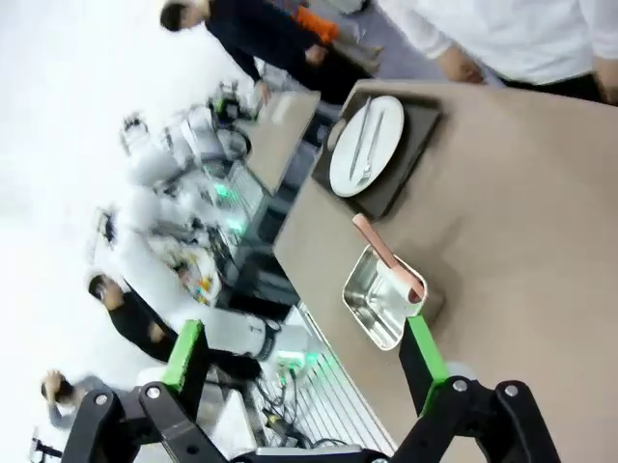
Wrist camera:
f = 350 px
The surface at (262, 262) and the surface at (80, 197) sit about 13 ft from each other.
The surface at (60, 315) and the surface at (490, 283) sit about 12 ft from each other.
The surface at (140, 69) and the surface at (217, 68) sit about 4 ft from each other.
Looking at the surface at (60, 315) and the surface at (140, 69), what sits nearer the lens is the surface at (60, 315).
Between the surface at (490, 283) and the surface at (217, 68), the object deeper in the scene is the surface at (217, 68).
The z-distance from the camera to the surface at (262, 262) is 7 ft.
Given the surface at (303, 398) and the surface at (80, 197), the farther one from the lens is the surface at (80, 197).
